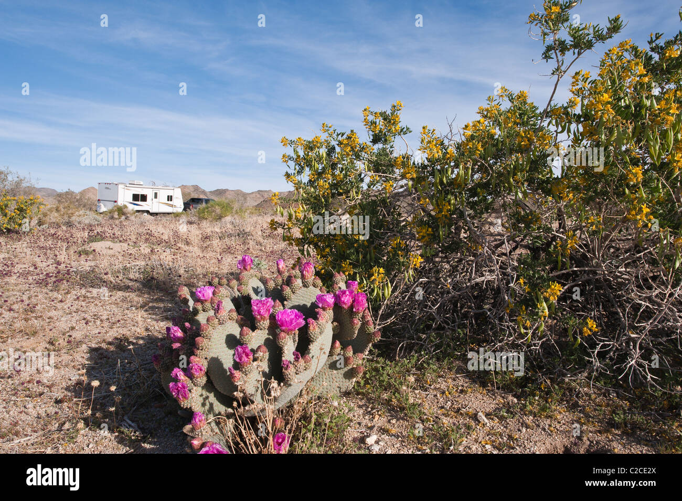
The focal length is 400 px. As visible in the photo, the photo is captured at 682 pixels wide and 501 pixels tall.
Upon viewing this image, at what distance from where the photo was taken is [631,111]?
2.74 m

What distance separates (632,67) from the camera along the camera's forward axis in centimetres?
289

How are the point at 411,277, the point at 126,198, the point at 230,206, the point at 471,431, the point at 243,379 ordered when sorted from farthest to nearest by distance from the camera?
the point at 126,198
the point at 230,206
the point at 411,277
the point at 471,431
the point at 243,379

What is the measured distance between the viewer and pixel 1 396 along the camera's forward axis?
3.52m

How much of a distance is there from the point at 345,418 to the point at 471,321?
1.86 metres

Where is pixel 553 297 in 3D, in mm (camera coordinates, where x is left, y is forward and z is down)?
(-1585, 2996, 353)

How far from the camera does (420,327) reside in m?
4.02

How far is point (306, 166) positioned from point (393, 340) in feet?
6.76

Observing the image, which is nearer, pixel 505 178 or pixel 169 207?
pixel 505 178

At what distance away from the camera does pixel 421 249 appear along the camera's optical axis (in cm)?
388

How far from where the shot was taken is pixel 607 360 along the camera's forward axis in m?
3.56

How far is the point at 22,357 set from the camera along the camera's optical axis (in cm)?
411

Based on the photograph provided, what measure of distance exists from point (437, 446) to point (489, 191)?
2.19m

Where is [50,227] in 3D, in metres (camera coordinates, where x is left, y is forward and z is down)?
(9.43, 13.02, -0.75)

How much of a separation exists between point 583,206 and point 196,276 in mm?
6123

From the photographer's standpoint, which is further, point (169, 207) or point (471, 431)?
point (169, 207)

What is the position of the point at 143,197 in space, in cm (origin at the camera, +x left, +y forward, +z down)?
(1369, 2781, -367)

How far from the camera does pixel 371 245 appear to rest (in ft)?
13.0

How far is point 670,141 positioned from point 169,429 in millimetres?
4073

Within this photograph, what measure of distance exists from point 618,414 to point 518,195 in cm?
190

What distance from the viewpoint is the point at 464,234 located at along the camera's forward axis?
3.98m

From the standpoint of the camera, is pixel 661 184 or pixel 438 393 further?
pixel 438 393

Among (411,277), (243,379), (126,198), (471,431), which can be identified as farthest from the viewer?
(126,198)
